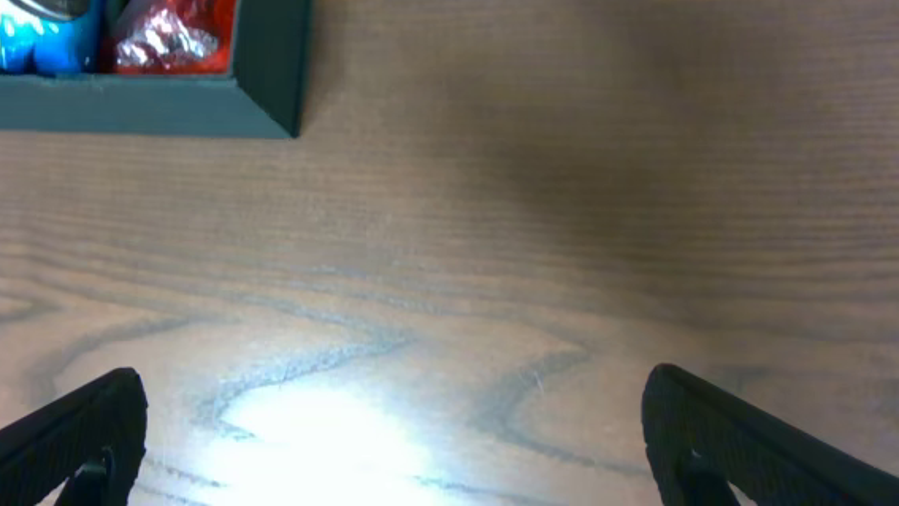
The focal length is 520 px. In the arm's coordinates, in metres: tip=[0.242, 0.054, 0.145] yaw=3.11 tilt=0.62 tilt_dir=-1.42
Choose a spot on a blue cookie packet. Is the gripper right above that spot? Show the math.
Blue cookie packet: pixel (40, 35)
Spot straight below the gripper: (429, 349)
Offset right in the image ≈ -0.161 m
Offset up in the image ≈ 0.132 m
Image right, in the arm's axes = (cos(yaw), sin(yaw)) = (cos(3.11), sin(3.11)) = (-1.000, 0.032)
Image up, in the arm's axes = (-sin(yaw), cos(yaw)) = (-0.032, -1.000)
Move = offset right · image right + offset up · image up = -0.161 · (-1.000, 0.032) + 0.132 · (-0.032, -1.000) = (0.157, -0.137) m
New position = tip + move = (0.242, 0.054) + (0.157, -0.137) = (0.399, -0.083) m
Distance to move = √(0.157² + (-0.137)²) = 0.208 m
Lined up (within 0.02 m)? 0.208 ≥ 0.02, so no
